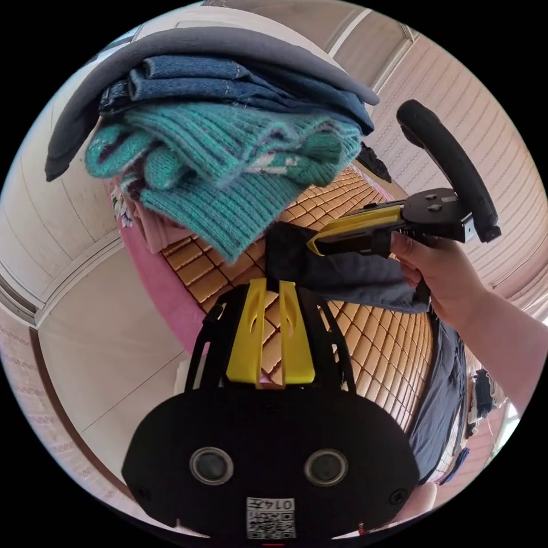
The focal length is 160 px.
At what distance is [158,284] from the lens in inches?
7.23

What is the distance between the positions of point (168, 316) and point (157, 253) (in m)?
0.09

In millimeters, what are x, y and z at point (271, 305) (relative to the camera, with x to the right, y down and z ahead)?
(-6, 33, 202)

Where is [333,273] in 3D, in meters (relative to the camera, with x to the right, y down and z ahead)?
(0.094, -0.009, 0.254)

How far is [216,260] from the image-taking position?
0.20m

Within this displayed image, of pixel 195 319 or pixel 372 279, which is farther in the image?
pixel 372 279

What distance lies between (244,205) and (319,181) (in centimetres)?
11.0

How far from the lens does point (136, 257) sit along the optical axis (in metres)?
0.19

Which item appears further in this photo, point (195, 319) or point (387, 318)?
point (387, 318)

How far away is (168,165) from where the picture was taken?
0.08 meters

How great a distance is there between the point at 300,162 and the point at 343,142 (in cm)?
8.1

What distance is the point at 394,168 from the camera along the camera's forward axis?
1.29m

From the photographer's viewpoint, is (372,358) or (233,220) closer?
(233,220)

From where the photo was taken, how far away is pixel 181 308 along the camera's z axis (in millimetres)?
176

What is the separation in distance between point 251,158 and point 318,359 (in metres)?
0.13

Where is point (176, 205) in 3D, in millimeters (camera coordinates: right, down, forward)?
(-79, -59, 106)

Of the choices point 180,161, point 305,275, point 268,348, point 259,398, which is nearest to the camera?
point 259,398

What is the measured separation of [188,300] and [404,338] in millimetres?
393

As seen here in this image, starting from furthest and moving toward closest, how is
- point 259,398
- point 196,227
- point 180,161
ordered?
point 196,227 > point 180,161 > point 259,398

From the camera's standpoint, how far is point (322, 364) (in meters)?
0.06

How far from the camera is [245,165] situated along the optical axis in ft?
0.32

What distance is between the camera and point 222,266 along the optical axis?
20.4 centimetres

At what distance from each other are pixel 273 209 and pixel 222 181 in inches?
2.69
